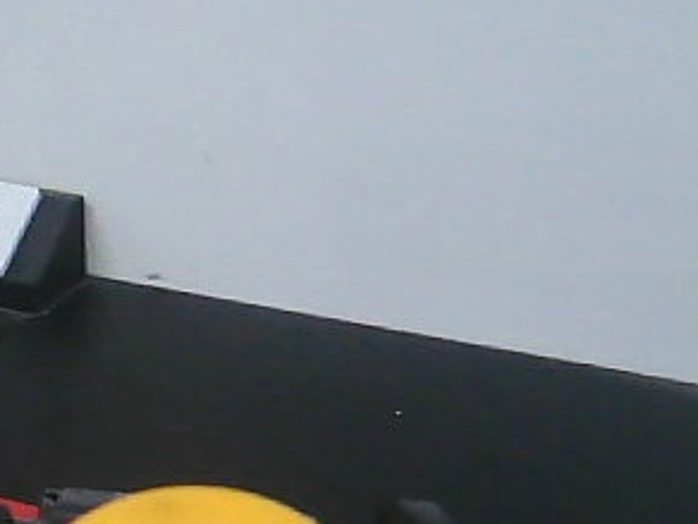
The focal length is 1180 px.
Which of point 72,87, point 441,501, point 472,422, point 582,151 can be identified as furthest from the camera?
point 72,87

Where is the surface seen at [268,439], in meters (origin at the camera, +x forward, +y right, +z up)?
(0.738, -0.050, -0.111)

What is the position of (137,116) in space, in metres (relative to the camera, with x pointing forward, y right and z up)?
(0.897, -0.161, 0.112)

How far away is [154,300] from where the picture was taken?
0.914m

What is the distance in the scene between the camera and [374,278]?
35.57 inches

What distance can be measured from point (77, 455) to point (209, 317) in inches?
8.71

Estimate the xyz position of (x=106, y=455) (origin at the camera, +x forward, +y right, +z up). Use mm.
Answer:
(699, -146, -117)

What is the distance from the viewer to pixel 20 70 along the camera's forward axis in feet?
2.968

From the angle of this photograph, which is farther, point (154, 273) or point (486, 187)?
point (154, 273)

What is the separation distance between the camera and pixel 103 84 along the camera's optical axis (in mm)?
894

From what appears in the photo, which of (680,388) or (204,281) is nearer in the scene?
(680,388)

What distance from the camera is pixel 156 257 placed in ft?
3.073

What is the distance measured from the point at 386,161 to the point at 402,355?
0.462 feet

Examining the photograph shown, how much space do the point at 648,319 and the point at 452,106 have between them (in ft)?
0.671

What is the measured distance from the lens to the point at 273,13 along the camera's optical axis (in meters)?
0.847

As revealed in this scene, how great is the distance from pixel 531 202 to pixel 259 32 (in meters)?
0.228

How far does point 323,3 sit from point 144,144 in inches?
7.03

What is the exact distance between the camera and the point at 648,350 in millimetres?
879

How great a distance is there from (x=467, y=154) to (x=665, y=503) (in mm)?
274

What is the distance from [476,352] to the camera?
885 mm

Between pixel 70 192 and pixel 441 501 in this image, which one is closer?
pixel 441 501

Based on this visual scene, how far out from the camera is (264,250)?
914 mm

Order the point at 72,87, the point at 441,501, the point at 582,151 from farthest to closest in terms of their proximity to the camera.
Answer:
the point at 72,87, the point at 582,151, the point at 441,501
